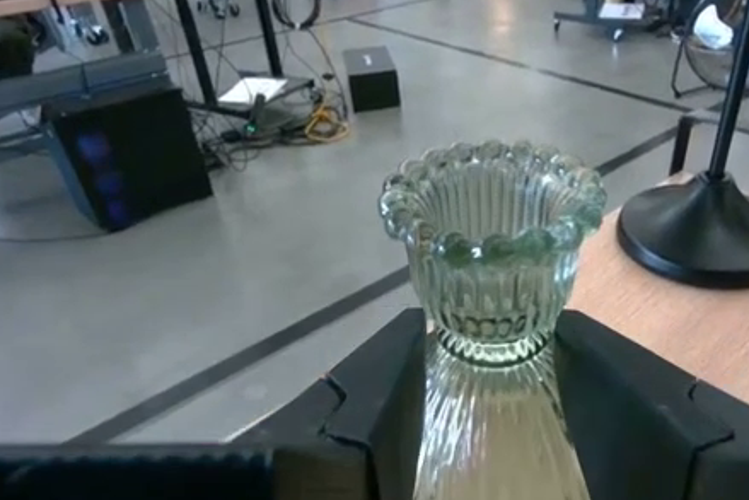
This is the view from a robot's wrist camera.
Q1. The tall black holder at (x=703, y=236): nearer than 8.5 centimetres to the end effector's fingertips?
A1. no

